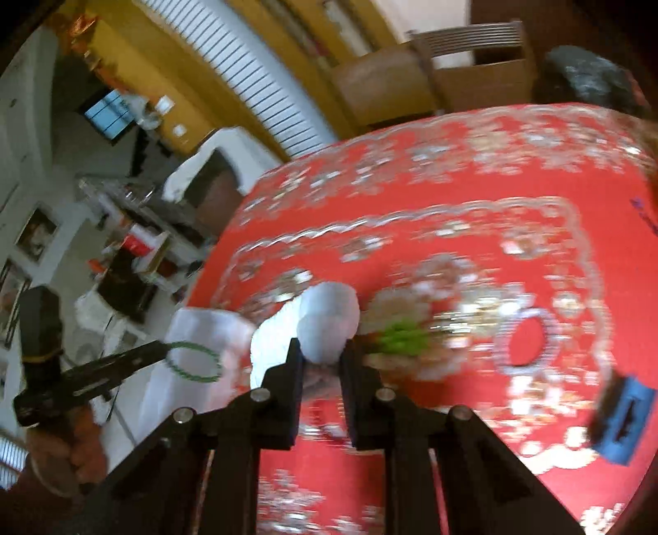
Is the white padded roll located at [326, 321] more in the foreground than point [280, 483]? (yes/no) Yes
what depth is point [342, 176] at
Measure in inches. 16.9
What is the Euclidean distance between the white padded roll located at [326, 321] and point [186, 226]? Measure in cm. 257.7
